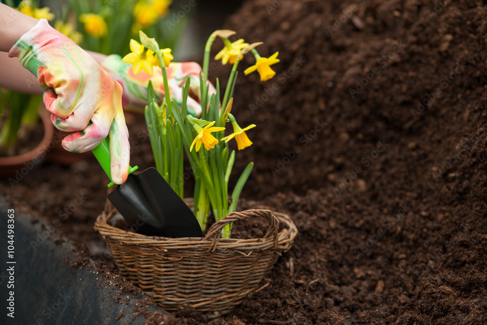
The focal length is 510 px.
The length of the woven basket rim at pixel 221,243 is what?
28.9 centimetres.
Check whether the width of the potted plant at pixel 212,166 is under 30 centimetres. Return a boolean.
True
Report the longest visible dimension of the floral patterned glove at pixel 77,93.
22.6 centimetres.
Estimate the garden trowel at pixel 149,201's real width, not how big it looks in the image.
8.1 centimetres.
Estimate the distance from the camera to the potted plant at pixel 212,166.
75.6 centimetres.
Camera distance of the floral patterned glove at pixel 77,93?
65.9 centimetres.
